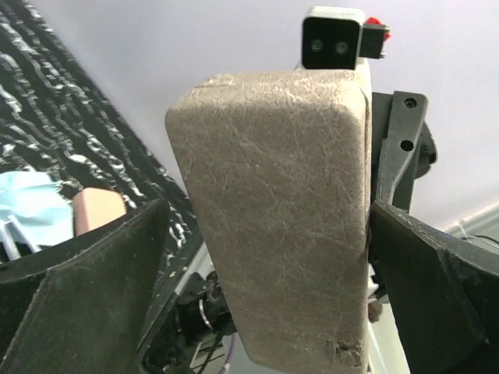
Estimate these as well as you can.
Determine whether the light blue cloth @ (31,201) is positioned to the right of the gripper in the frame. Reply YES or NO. NO
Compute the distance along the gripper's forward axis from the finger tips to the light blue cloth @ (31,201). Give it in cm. roughly 17 cm
